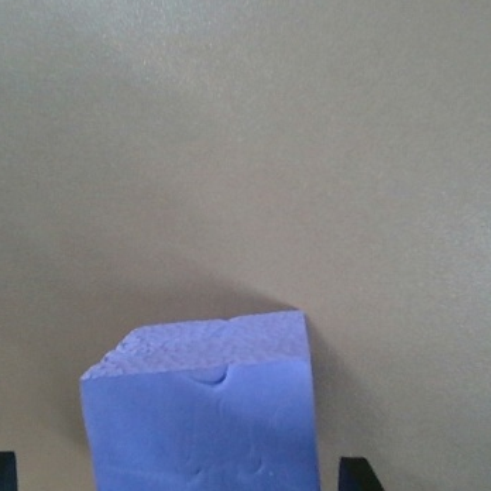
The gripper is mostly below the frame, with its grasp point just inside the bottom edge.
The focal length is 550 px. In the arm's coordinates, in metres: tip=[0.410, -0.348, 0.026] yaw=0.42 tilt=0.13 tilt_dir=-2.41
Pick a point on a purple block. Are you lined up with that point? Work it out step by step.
Purple block: at (206, 462)
Spot straight below the gripper: (178, 483)
Error right in the image ≈ 0.012 m
Error up in the image ≈ 0.019 m
Image right, in the arm's axes = (cos(yaw), sin(yaw)) = (cos(0.42), sin(0.42)) = (0.913, 0.408)
Image up, in the arm's axes = (-sin(yaw), cos(yaw)) = (-0.408, 0.913)
Move = error right * image right + error up * image up = 0.012 * (0.913, 0.408) + 0.019 * (-0.408, 0.913) = (0.003, 0.022) m
Goal = tip + move = (0.410, -0.348) + (0.003, 0.022) = (0.413, -0.326) m
Length of the move = sqrt(0.003^2 + 0.022^2) = 0.022 m
Lined up (within 0.02 m)? 0.022 >= 0.02, so no
